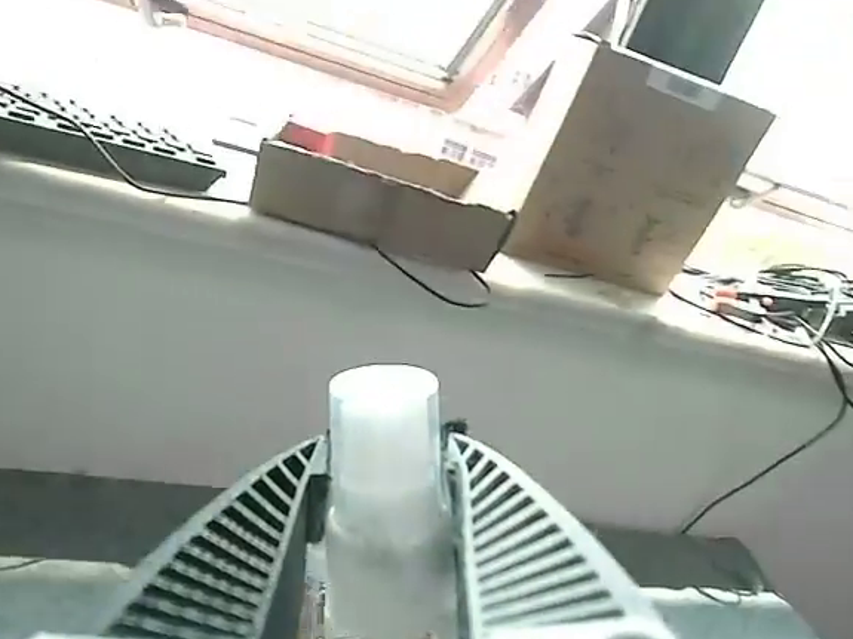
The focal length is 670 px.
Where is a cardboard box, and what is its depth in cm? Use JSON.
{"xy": [324, 193], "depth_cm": 45.8}
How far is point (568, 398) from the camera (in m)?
0.641
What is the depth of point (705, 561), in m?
0.669
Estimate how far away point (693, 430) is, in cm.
69.2
